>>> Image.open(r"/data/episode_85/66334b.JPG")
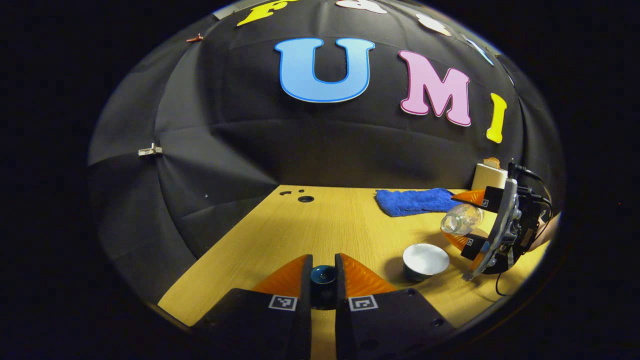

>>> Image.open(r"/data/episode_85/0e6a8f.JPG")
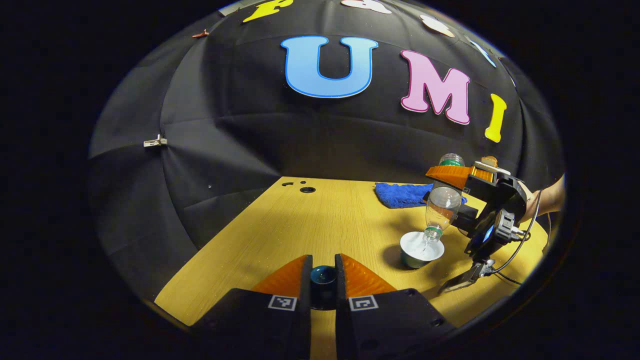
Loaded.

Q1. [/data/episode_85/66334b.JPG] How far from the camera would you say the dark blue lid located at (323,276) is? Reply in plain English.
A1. Measured from the camera, the dark blue lid located at (323,276) is 10.0 cm away.

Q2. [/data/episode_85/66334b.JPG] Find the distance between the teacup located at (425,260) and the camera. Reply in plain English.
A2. The distance between the lens and the teacup located at (425,260) is 19.3 cm.

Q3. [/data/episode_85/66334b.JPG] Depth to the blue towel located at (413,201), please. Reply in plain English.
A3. In camera coordinates, the blue towel located at (413,201) has a depth of 45.1 cm.

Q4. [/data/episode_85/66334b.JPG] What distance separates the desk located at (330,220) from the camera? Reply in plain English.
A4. The desk located at (330,220) appears at a camera distance of 41.1 cm.

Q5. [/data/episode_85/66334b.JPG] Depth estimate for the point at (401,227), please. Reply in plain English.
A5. The camera sees the point at (401,227) at a depth of 35.8 cm.

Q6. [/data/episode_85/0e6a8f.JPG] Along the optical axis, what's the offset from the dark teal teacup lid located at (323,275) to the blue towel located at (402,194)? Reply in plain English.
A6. The front-to-back separation from the dark teal teacup lid located at (323,275) back to the blue towel located at (402,194) is 37.7 cm.

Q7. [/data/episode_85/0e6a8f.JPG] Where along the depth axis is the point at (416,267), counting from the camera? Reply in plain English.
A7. From the lens, the point at (416,267) is about 19.7 cm away.

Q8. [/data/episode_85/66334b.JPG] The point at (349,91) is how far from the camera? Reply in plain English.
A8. Along the camera's viewing axis, the point at (349,91) is 41.4 cm out.

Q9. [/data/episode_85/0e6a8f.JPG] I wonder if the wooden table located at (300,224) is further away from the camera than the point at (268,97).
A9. No.

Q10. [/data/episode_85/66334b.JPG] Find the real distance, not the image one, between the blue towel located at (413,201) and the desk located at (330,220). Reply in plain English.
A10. The distance separating the blue towel located at (413,201) and the desk located at (330,220) is roughly 28.0 cm.

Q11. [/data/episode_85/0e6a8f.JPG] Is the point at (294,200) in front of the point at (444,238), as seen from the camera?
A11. No.

